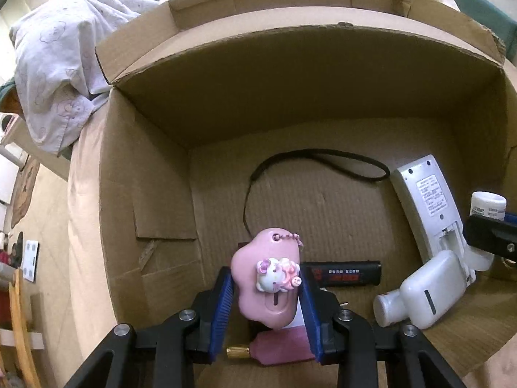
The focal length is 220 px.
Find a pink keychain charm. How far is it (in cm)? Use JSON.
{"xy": [265, 269], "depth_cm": 10.1}
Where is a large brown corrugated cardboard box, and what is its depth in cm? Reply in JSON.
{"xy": [231, 76], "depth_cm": 10.3}
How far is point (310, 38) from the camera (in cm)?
8.2
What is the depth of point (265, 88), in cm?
12.0
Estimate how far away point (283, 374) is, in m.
0.112
